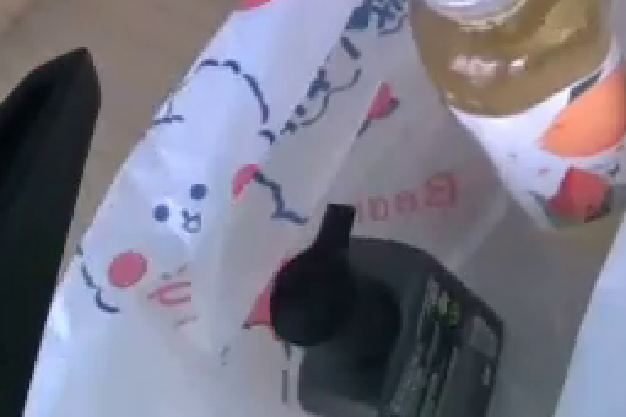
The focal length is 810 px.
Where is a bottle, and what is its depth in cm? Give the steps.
Pixel: (521, 55)
Edge pixels: (433, 80), (606, 26)
Size in pixels = sqrt((606 - 433)**2 + (80 - 26)**2) = 181 px
Physical size ~ 5.6 cm
Distance = focal length * physical size / size in pixels = 810 * 5.6 / 181 = 25.1 cm
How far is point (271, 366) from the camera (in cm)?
33.5
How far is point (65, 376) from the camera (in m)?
0.252
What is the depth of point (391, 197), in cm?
36.5
